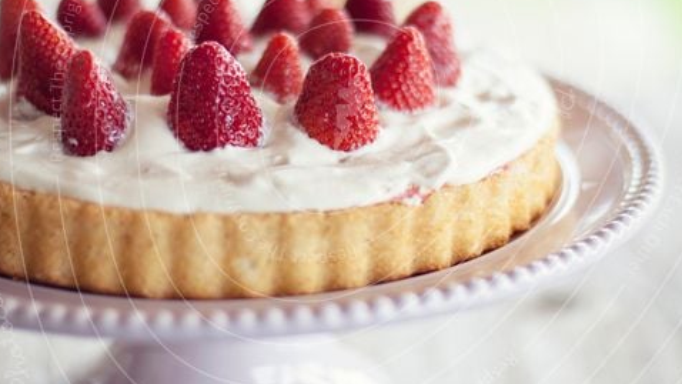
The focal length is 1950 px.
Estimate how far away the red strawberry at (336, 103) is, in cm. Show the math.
Edge pixels: (338, 53), (338, 152)
True size ≈ 3.6 cm
Apparent size = 152 − 53 = 99 px
Distance from the camera = focal length × true size / apparent size = 1950 × 3.6 / 99 = 70.9 cm
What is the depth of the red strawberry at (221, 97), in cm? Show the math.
Edge pixels: (211, 41), (211, 152)
True size ≈ 4.0 cm
Apparent size = 152 − 41 = 111 px
Distance from the camera = focal length × true size / apparent size = 1950 × 4.0 / 111 = 70.3 cm
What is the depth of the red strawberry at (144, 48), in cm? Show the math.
Edge pixels: (158, 9), (126, 79)
True size ≈ 3.1 cm
Apparent size = √((158 − 126)² + (79 − 9)²) = 77 px
Distance from the camera = focal length × true size / apparent size = 1950 × 3.1 / 77 = 78.5 cm
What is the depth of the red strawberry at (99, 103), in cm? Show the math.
Edge pixels: (85, 49), (85, 158)
True size ≈ 3.9 cm
Apparent size = 158 − 49 = 109 px
Distance from the camera = focal length × true size / apparent size = 1950 × 3.9 / 109 = 69.8 cm
